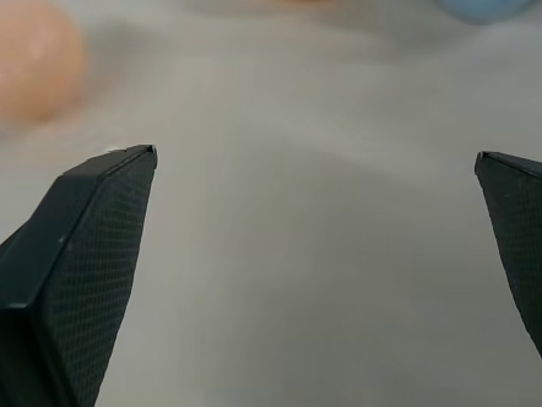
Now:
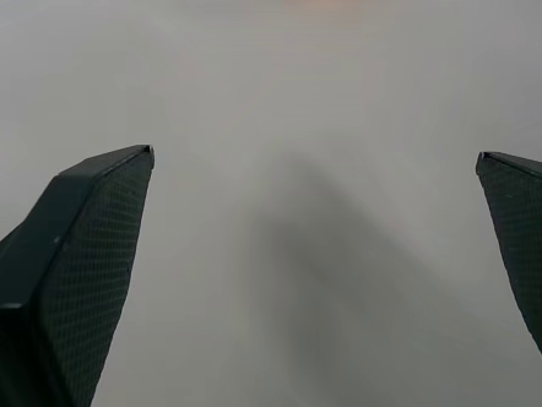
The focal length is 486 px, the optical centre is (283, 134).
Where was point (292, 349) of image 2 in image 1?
out of view
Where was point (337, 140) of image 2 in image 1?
hidden
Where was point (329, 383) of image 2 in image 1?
out of view
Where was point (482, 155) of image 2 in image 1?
on the gripper
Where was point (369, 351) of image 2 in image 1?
out of view
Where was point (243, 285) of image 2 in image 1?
out of view
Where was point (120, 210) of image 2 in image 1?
on the gripper
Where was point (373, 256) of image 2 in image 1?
out of view
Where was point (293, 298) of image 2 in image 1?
out of view
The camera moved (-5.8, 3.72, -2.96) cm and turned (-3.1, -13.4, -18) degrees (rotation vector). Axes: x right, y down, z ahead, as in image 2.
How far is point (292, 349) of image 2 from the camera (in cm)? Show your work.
Same point in image 1: out of view, so can't triangulate
Depth ~ 10.8 cm
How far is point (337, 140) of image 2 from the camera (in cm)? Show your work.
Same point in image 1: hidden, so can't triangulate
Depth ~ 15.4 cm
